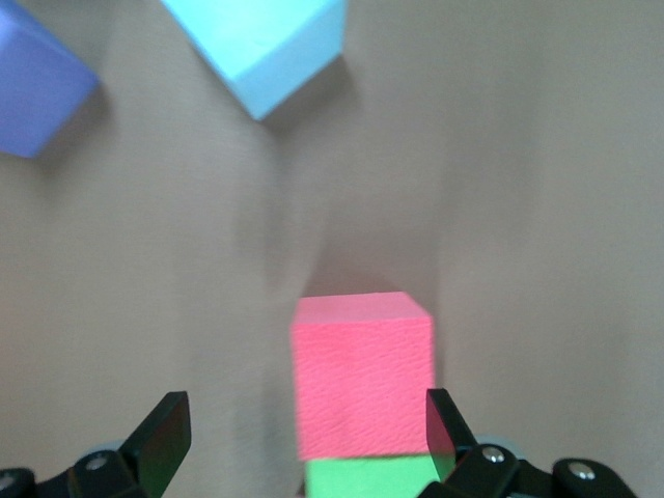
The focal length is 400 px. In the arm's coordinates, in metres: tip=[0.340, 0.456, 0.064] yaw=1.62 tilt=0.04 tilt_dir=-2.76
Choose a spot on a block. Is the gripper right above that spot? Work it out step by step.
Block: pixel (266, 47)
Going straight down, the gripper lands at: (308, 391)
Gap right in the image ≈ -0.015 m
Gap up in the image ≈ 0.143 m
Image right, in the arm's axes = (cos(yaw), sin(yaw)) = (cos(1.62), sin(1.62)) = (-0.049, 0.999)
Image up, in the arm's axes = (-sin(yaw), cos(yaw)) = (-0.999, -0.049)
Move = gap right * image right + gap up * image up = -0.015 * (-0.049, 0.999) + 0.143 * (-0.999, -0.049) = (-0.142, -0.022) m
Goal = tip + move = (0.340, 0.456) + (-0.142, -0.022) = (0.198, 0.434) m
Distance to move = sqrt((-0.142)^2 + (-0.022)^2) = 0.144 m
Lined up (within 0.02 m)? 0.144 >= 0.02, so no
